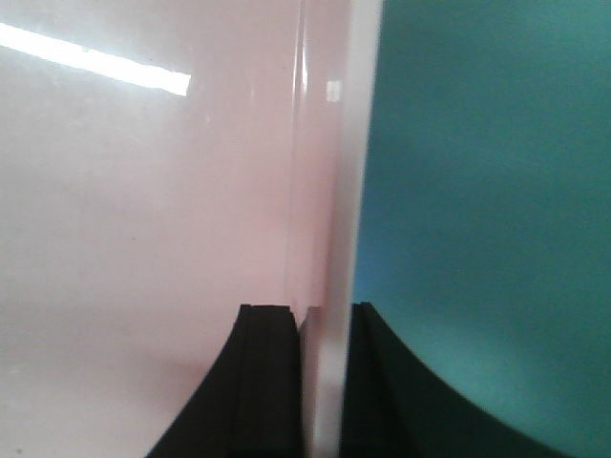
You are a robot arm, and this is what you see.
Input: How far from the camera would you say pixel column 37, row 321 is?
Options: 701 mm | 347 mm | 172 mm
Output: 172 mm
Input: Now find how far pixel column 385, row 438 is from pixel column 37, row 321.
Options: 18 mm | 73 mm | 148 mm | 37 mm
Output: 148 mm
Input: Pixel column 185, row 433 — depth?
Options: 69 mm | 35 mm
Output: 69 mm
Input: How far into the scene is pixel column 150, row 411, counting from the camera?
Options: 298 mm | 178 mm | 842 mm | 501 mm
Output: 178 mm
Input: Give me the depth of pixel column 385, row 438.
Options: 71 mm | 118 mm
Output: 71 mm
